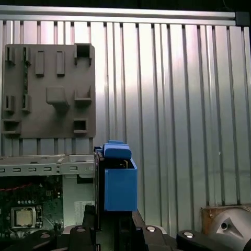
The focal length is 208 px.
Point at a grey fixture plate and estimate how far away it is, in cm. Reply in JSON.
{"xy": [48, 90], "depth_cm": 33.4}
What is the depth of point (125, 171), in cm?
12.1
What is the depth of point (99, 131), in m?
0.483
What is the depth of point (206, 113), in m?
0.506
